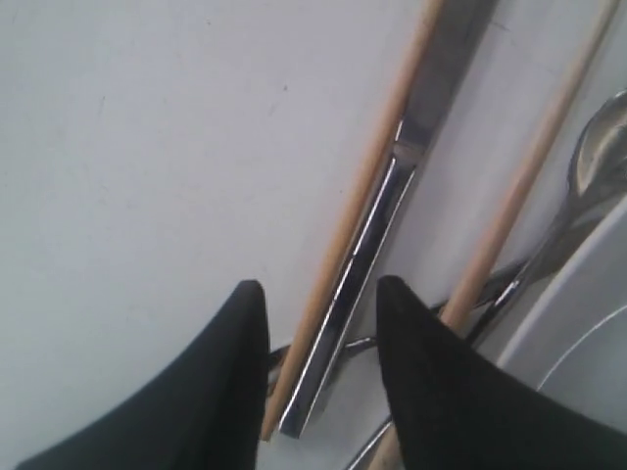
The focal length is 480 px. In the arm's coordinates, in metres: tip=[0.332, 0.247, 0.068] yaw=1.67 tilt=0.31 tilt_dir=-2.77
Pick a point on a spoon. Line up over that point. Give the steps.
Spoon: at (600, 145)
Spot straight below the gripper: (321, 292)
Offset right in the picture ≈ 0.096 m
Offset up in the picture ≈ 0.055 m
Picture right, in the arm's axes = (cos(yaw), sin(yaw)) = (cos(1.67), sin(1.67)) = (-0.099, 0.995)
Picture up, in the arm's axes = (-sin(yaw), cos(yaw)) = (-0.995, -0.099)
Move = offset right × picture right + offset up × picture up = 0.096 × (-0.099, 0.995) + 0.055 × (-0.995, -0.099) = (-0.064, 0.090) m
Goal = tip + move = (0.332, 0.247) + (-0.064, 0.090) = (0.268, 0.337) m
Length of the move = √((-0.064)² + 0.090²) = 0.110 m
Lined up before moving (within 0.02 m)? 0.110 ≥ 0.02, so no
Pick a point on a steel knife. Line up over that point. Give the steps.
Steel knife: at (397, 185)
Spot straight below the gripper: (321, 292)
Offset right in the picture ≈ 0.026 m
Offset up in the picture ≈ 0.040 m
Picture right, in the arm's axes = (cos(yaw), sin(yaw)) = (cos(1.67), sin(1.67)) = (-0.099, 0.995)
Picture up, in the arm's axes = (-sin(yaw), cos(yaw)) = (-0.995, -0.099)
Move = offset right × picture right + offset up × picture up = 0.026 × (-0.099, 0.995) + 0.040 × (-0.995, -0.099) = (-0.042, 0.022) m
Goal = tip + move = (0.332, 0.247) + (-0.042, 0.022) = (0.290, 0.269) m
Length of the move = √((-0.042)² + 0.022²) = 0.047 m
Lined up before moving (within 0.02 m)? 0.047 ≥ 0.02, so no
